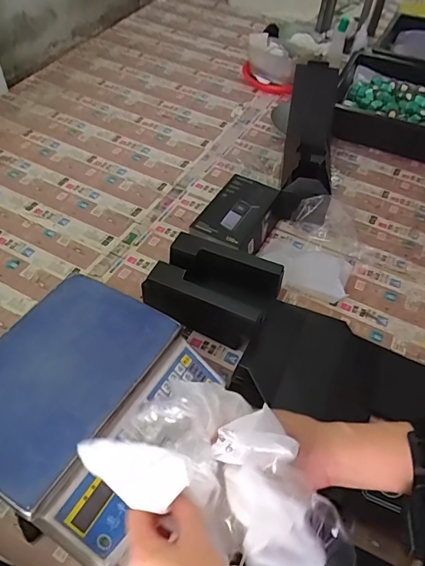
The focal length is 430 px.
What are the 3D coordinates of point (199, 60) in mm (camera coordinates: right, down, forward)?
(-41, -714, 1383)

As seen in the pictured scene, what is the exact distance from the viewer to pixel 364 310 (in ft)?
2.494

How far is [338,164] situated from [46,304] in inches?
29.96

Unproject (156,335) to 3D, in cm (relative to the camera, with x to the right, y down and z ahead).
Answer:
(-7.4, 6.9, 56.9)

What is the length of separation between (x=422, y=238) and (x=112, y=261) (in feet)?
2.069

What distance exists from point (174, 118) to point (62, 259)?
557 millimetres

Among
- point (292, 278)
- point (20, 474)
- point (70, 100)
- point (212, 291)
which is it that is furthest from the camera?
point (70, 100)

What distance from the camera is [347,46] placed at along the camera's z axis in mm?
1422

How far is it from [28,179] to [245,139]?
541mm

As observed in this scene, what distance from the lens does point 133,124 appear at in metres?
1.141

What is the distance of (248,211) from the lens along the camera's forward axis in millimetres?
821

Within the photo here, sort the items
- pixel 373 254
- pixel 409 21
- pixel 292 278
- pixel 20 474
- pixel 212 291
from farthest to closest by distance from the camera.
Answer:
pixel 409 21
pixel 373 254
pixel 292 278
pixel 212 291
pixel 20 474

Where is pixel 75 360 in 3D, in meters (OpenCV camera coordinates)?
(-0.171, 0.096, 0.539)

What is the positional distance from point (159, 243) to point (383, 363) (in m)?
0.462

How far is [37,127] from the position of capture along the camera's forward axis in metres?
1.114

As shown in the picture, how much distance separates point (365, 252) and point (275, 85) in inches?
25.82

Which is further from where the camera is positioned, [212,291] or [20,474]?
[212,291]

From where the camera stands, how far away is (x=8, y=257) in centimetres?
80.7

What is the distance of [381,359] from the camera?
2.133 feet

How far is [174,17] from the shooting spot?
1560 mm

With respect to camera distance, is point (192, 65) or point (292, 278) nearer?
point (292, 278)

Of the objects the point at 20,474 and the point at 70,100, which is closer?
the point at 20,474

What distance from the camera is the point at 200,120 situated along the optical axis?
1.152 m
